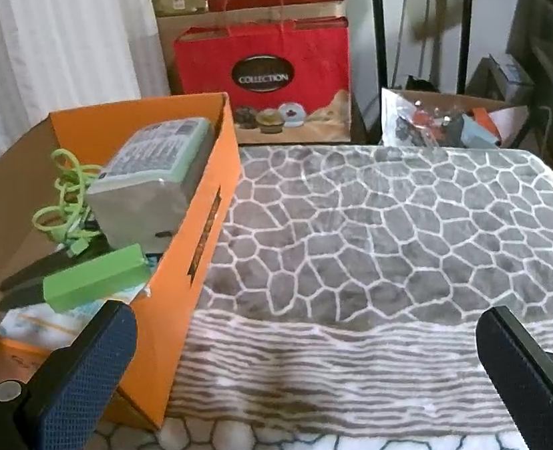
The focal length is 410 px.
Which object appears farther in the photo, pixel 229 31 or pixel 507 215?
pixel 229 31

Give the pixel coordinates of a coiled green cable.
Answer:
(67, 203)

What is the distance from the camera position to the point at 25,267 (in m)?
0.365

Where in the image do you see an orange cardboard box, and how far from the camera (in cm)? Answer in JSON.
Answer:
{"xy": [191, 237], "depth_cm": 27.6}

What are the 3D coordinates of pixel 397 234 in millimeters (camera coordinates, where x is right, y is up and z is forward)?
(107, -9, 351)

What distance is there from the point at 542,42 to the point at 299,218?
0.904 metres

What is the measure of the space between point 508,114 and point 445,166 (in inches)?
19.69

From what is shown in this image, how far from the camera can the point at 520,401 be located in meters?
0.076

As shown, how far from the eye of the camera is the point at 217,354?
0.283 m

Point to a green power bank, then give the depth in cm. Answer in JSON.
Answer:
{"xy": [97, 277], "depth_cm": 31.2}

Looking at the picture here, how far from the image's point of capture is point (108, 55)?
0.588 meters

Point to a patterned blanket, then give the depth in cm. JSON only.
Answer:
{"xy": [383, 250], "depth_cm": 34.0}

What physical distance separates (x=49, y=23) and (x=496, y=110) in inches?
34.06

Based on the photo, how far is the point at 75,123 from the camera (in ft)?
1.422

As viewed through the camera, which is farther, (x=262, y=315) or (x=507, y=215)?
(x=507, y=215)

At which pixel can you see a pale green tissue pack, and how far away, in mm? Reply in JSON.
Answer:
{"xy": [151, 183], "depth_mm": 298}

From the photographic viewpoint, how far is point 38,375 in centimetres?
7.5

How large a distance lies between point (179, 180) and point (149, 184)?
0.024 metres

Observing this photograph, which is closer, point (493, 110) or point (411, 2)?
point (493, 110)

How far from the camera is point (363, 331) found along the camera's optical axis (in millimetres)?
283

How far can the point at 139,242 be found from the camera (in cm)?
33.6

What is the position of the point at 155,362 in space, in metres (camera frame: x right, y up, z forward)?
(-0.074, -0.085, 0.235)
